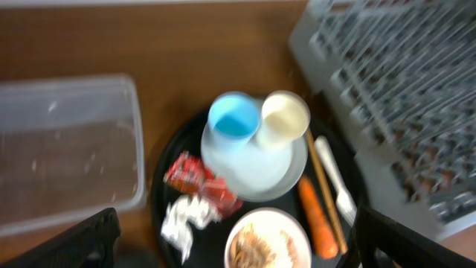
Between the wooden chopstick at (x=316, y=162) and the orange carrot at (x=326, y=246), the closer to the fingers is the orange carrot.
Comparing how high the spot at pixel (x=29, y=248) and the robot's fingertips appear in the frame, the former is lower.
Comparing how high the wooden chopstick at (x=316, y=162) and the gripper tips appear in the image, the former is higher.
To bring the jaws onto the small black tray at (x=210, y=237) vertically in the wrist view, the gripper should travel 230 mm down.
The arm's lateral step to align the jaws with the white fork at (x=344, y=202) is 184 mm to the right.
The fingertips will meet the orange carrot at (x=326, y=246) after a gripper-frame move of 131 mm to the right, 236 mm down and 178 mm forward.
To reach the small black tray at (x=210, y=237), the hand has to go left.
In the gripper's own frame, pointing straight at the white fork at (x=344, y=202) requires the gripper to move down.
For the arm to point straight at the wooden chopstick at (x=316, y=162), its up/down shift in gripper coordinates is 169 mm down.
